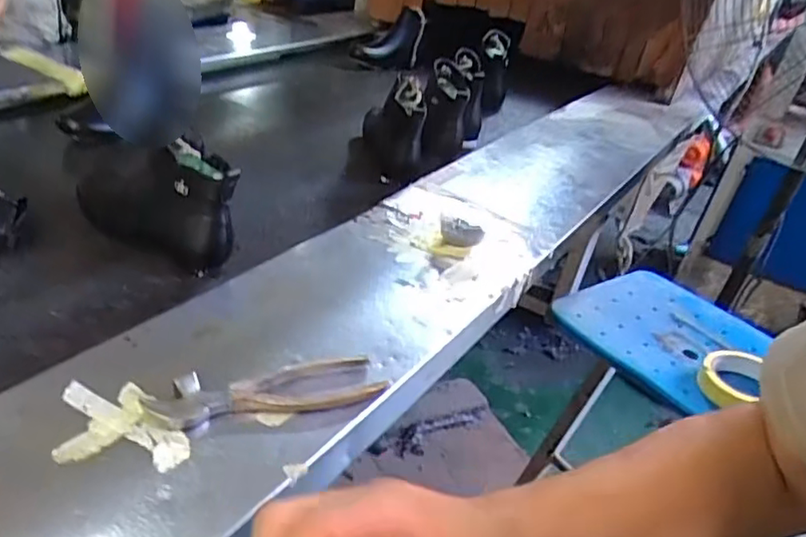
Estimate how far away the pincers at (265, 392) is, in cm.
51.1
